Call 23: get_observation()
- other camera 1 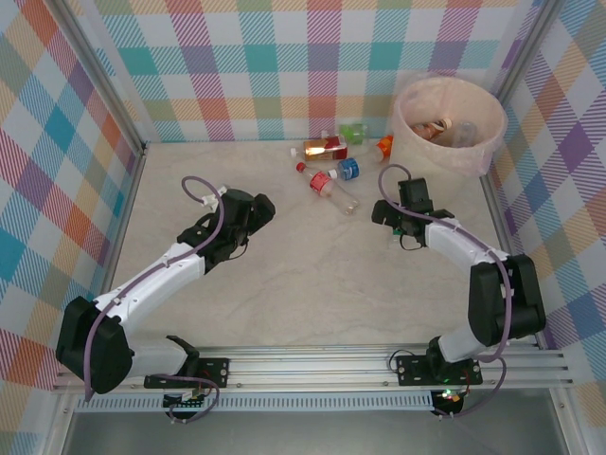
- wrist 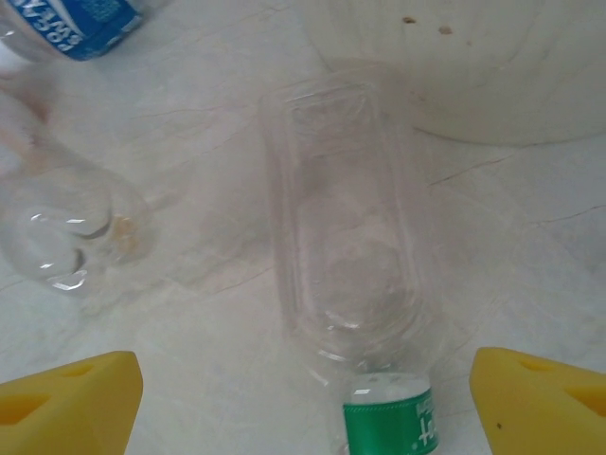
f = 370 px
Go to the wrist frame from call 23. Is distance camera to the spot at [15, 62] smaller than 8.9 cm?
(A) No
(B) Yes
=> (A) No
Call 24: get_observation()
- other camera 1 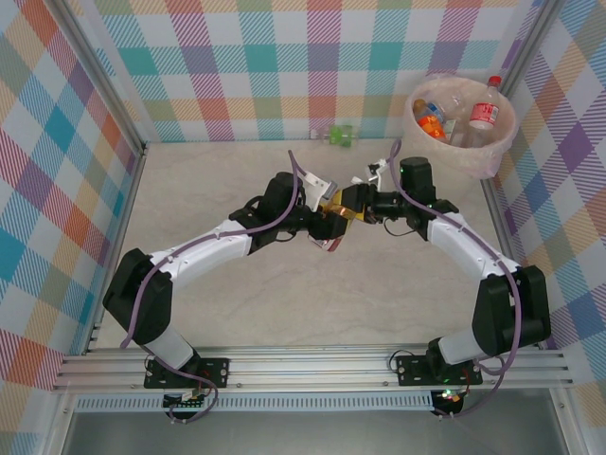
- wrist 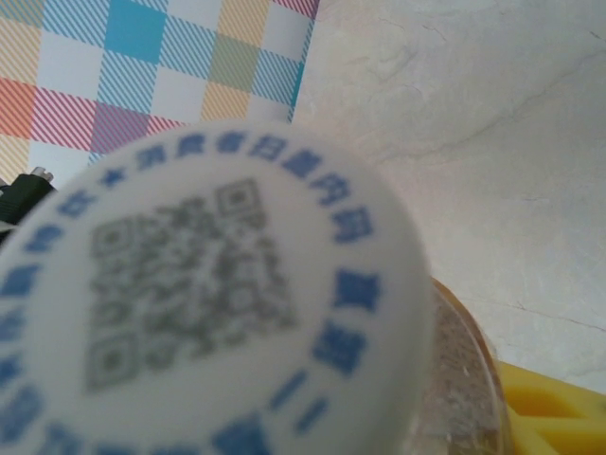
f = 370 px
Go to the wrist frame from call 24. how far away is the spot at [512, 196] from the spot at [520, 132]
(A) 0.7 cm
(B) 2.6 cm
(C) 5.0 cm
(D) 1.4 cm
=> (C) 5.0 cm
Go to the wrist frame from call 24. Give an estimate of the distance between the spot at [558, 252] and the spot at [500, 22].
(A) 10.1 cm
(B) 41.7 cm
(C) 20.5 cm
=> (C) 20.5 cm
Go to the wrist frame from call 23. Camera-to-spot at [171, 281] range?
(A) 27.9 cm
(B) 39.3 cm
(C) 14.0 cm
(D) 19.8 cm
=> (D) 19.8 cm
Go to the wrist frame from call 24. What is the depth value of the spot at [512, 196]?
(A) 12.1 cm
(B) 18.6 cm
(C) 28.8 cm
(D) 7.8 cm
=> (C) 28.8 cm
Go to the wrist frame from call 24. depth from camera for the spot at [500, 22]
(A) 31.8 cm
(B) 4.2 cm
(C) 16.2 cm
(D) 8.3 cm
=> (A) 31.8 cm
